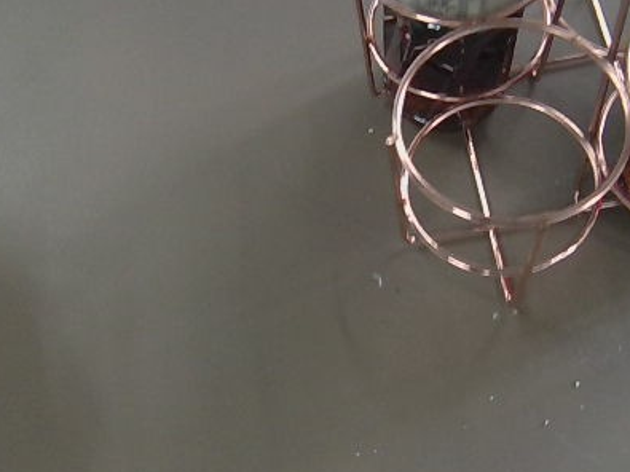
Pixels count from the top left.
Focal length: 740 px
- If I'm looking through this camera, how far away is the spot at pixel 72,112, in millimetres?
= 437
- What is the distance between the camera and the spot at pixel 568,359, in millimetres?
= 343
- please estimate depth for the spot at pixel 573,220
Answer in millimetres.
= 368
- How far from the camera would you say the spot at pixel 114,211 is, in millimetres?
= 410
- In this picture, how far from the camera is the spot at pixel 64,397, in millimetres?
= 377
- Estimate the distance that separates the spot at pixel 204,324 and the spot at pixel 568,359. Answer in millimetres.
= 180
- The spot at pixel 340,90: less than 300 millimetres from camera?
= nope
